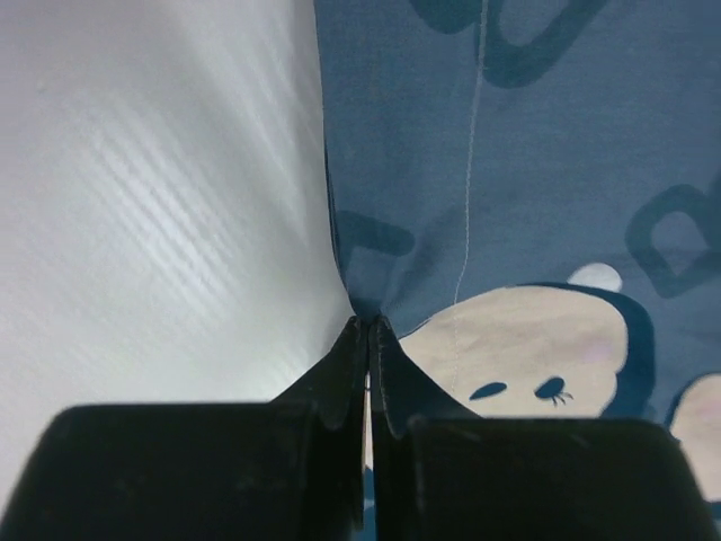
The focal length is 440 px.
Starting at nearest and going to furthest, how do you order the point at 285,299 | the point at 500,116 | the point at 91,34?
the point at 91,34
the point at 500,116
the point at 285,299

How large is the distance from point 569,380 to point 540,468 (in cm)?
18.3

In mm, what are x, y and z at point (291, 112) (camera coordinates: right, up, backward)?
(-21, 45, -124)

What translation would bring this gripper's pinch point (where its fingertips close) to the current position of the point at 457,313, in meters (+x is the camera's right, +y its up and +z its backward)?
(0.034, 0.003, -0.018)

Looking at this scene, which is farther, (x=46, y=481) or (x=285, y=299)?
(x=285, y=299)

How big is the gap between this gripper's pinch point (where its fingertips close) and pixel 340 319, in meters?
0.018

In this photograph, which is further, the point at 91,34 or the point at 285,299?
the point at 285,299

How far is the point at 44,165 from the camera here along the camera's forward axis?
12.3 centimetres

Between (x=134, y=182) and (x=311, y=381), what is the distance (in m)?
0.084

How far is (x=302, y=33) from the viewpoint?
114 millimetres

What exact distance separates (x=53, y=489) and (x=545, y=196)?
0.148 m

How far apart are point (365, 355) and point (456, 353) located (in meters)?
0.079

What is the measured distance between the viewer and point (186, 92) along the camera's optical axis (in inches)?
4.63

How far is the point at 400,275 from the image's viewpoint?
15.2cm

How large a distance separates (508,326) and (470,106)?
0.087m

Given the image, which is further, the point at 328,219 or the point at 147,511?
the point at 328,219

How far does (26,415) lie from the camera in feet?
0.561

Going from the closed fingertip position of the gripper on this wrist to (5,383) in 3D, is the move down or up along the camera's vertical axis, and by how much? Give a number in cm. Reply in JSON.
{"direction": "down", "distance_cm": 2.3}

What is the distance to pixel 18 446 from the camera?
0.589ft

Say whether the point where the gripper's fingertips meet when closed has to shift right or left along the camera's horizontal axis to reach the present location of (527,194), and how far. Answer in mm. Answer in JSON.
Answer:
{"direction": "right", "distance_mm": 53}

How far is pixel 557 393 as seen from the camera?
0.196m

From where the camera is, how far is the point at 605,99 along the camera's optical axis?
134 mm

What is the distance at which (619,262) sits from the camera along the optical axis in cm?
16.5

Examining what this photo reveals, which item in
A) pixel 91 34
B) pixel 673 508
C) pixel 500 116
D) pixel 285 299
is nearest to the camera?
pixel 673 508

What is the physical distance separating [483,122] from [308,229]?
2.51 inches

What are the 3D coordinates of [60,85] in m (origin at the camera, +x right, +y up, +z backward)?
(-0.079, 0.048, -0.113)

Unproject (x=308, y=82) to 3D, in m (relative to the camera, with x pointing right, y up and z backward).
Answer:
(-0.016, 0.052, -0.120)
